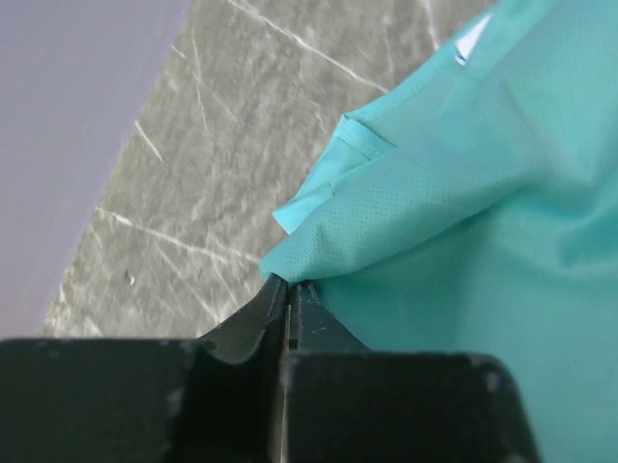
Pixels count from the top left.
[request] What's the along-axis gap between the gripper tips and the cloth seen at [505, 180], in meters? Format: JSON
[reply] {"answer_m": 0.022}
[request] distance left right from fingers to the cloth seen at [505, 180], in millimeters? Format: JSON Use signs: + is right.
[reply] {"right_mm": 78}
